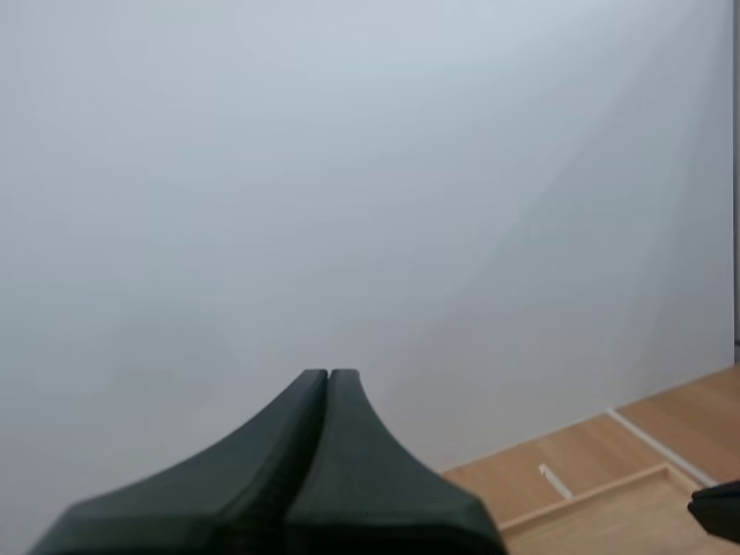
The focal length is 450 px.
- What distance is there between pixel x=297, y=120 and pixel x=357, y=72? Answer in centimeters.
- 8.2 centimeters
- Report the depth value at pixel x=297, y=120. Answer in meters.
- 0.473 meters
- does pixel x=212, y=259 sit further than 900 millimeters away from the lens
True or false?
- false
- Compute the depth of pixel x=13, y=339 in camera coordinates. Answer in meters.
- 0.480 meters
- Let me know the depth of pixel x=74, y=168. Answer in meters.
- 0.437 meters
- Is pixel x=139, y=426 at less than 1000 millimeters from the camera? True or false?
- true
